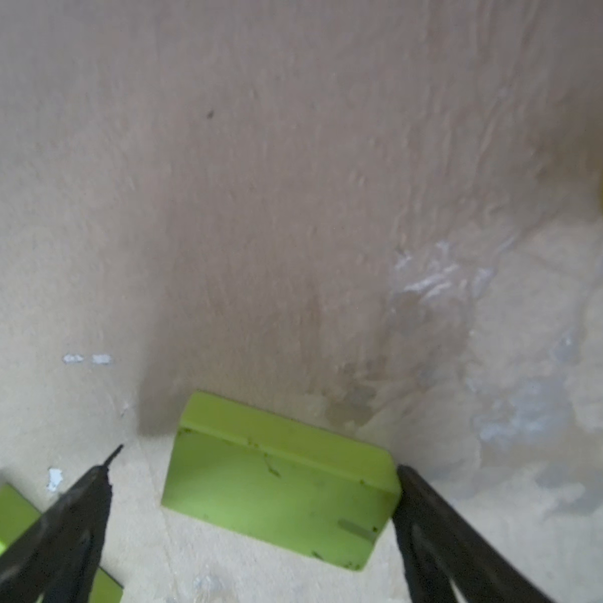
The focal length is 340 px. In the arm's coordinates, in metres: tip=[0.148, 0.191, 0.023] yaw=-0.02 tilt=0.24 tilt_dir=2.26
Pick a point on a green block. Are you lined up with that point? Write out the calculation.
Green block: at (278, 480)
Going straight down, the gripper lands at: (247, 491)
Gap right in the image ≈ 0.009 m
Gap up in the image ≈ 0.008 m
Image right, in the arm's axes = (cos(yaw), sin(yaw)) = (cos(-0.02), sin(-0.02)) = (1.000, -0.020)
Image up, in the arm's axes = (-sin(yaw), cos(yaw)) = (0.020, 1.000)
Move = gap right × image right + gap up × image up = 0.009 × (1.000, -0.020) + 0.008 × (0.020, 1.000) = (0.009, 0.008) m
Goal = tip + move = (0.148, 0.191) + (0.009, 0.008) = (0.157, 0.199) m
Distance to move = √(0.009² + 0.008²) = 0.012 m
Lined up (within 0.02 m)? 0.012 < 0.02, so yes
